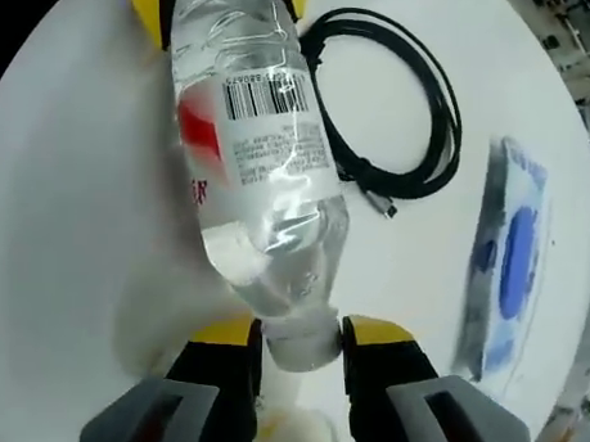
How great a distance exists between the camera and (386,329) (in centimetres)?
9.4

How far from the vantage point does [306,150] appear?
0.271 ft

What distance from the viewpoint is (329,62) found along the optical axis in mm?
148

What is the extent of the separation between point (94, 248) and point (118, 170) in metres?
0.041

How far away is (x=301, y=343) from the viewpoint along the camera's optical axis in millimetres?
95

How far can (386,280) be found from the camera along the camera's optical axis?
0.157 metres

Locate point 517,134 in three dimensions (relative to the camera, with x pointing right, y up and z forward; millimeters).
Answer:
(258, 94, 226)

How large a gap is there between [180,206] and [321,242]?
0.074 m

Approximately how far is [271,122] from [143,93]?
8.9cm

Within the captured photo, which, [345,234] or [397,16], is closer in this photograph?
[345,234]

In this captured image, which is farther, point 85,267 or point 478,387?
point 478,387

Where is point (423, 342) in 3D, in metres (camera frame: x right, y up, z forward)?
(0.092, -0.090, 0.168)

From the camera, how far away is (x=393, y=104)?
0.163 metres

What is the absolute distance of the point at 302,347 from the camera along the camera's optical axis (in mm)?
95

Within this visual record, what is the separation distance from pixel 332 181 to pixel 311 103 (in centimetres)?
2.8

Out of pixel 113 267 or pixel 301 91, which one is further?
pixel 113 267

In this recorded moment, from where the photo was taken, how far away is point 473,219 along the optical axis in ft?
0.612

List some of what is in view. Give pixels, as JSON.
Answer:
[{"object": "coiled black cable", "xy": [402, 103]}]
